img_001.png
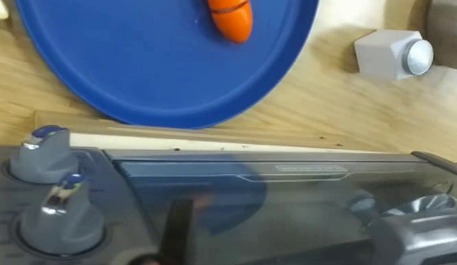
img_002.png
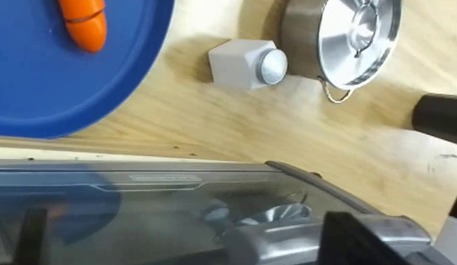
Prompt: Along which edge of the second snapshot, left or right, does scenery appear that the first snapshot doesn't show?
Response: right

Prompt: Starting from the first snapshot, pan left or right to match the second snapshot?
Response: right

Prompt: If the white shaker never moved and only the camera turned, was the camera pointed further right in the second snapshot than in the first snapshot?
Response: yes

